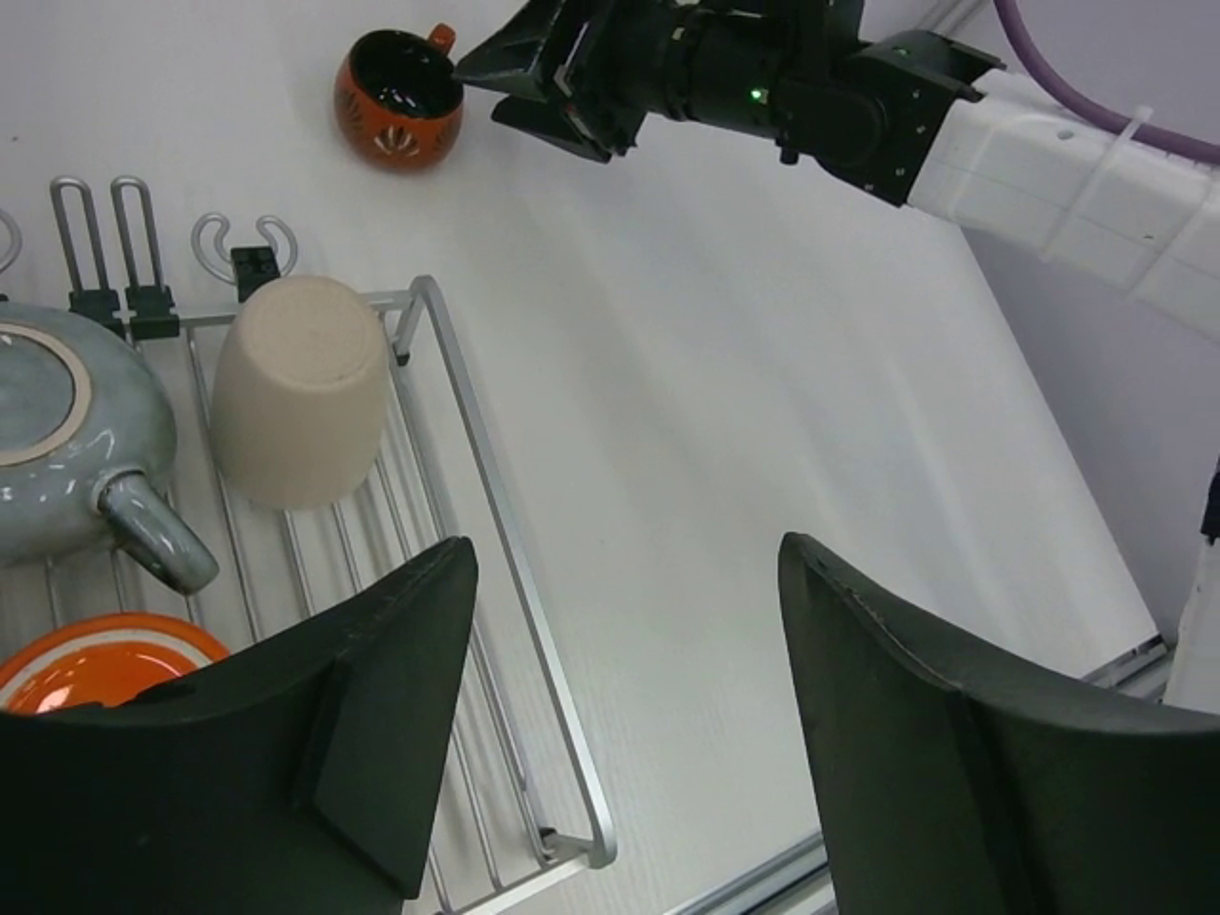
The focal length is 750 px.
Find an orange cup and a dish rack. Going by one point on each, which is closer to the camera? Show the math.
Orange cup: pixel (395, 86), depth ≈ 49.7 cm
Dish rack: pixel (523, 814), depth ≈ 39.8 cm
Comparison: 39.8 < 49.7
Answer: dish rack
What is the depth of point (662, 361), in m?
0.56
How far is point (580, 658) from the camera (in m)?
0.45
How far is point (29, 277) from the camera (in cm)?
38.7
